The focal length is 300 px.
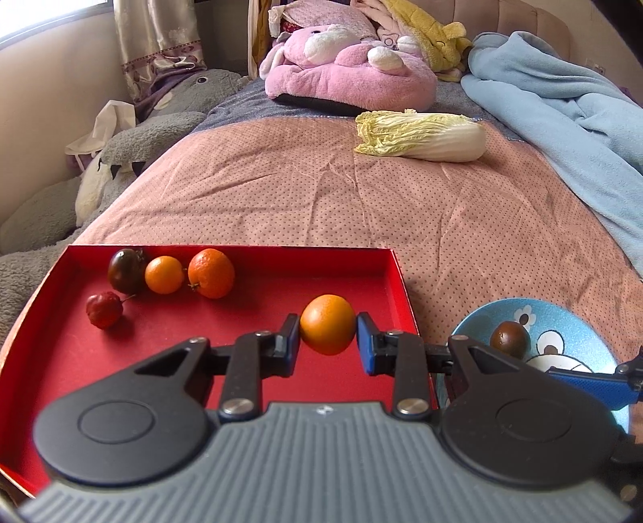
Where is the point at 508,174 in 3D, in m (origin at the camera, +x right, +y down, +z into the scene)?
(0.302, -0.121, 0.417)

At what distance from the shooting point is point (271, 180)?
0.367m

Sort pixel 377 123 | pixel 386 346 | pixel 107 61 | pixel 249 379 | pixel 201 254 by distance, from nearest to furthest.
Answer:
pixel 249 379, pixel 386 346, pixel 201 254, pixel 377 123, pixel 107 61

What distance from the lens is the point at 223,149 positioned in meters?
0.416

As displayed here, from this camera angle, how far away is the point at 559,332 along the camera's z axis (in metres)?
0.213

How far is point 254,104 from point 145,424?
2.235ft

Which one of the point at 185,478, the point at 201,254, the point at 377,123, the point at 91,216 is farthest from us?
the point at 91,216

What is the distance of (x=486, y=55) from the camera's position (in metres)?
0.727

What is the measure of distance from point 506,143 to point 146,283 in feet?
1.879

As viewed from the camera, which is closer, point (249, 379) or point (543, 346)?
point (249, 379)

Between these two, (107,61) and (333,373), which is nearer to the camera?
(333,373)

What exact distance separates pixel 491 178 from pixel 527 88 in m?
0.496

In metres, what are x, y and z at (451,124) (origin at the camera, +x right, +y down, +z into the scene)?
(0.190, -0.187, 0.397)

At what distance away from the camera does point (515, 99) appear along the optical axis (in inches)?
20.60

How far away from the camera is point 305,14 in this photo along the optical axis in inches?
35.99

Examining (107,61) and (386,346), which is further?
(107,61)

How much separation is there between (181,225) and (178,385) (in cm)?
27.7

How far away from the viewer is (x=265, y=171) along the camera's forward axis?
386mm

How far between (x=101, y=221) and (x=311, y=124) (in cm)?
37.0

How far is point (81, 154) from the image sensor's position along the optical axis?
0.833 metres

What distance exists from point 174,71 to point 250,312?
1307 millimetres

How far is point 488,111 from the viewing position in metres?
0.681

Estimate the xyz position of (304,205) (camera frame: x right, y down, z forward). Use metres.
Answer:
(-0.025, -0.048, 0.343)
